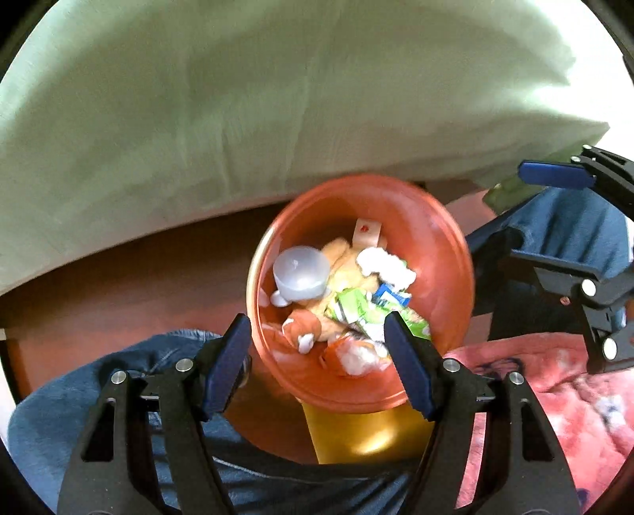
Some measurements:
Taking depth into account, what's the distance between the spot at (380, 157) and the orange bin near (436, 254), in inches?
6.2
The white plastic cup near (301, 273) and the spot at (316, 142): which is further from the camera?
white plastic cup near (301, 273)
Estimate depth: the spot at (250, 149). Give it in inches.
5.5
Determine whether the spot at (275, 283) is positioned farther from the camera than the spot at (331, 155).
Yes
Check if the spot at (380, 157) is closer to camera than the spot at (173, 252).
Yes
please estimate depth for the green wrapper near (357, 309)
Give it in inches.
11.0
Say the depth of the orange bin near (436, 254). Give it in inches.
11.1
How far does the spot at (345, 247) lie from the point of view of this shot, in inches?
12.1
